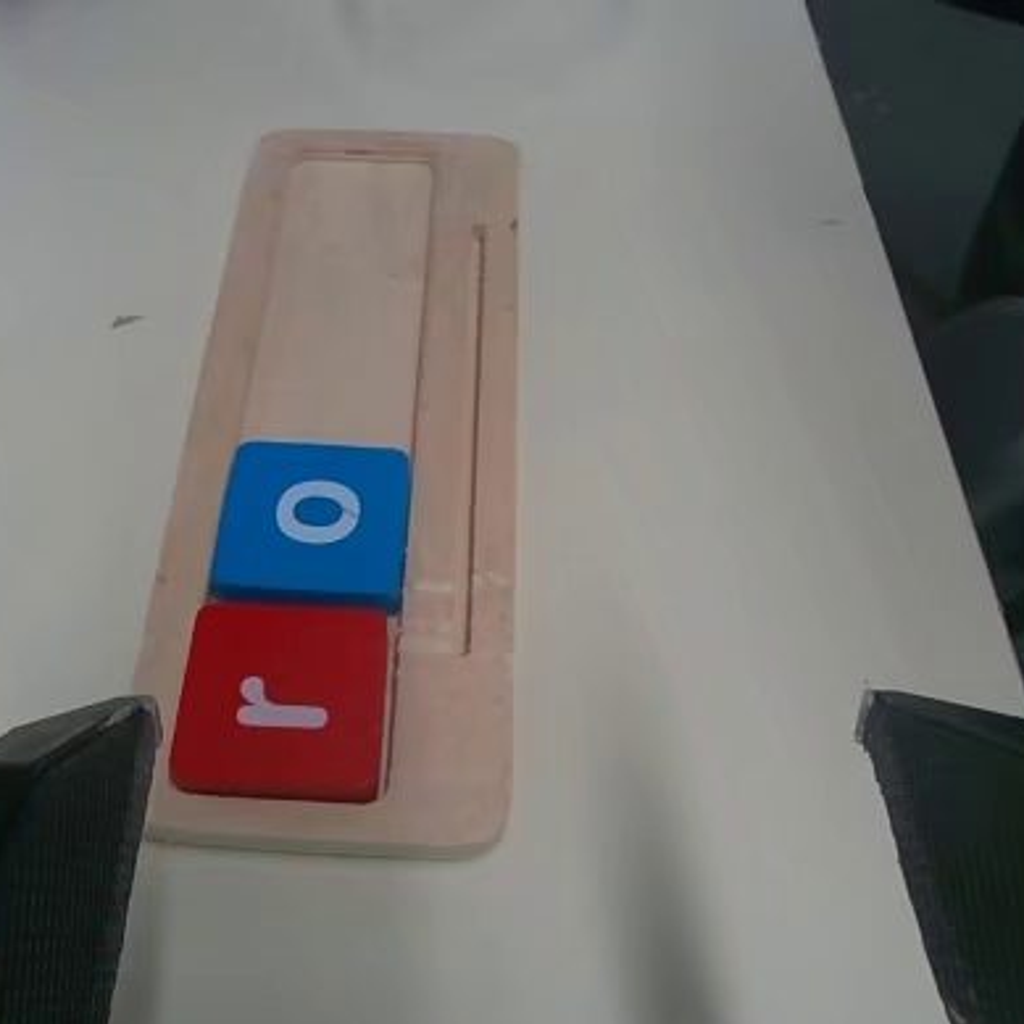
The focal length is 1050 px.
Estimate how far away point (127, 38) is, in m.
0.250
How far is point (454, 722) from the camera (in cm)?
14.8
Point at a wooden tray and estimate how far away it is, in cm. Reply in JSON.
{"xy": [367, 296], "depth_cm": 19.6}
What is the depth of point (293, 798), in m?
0.140
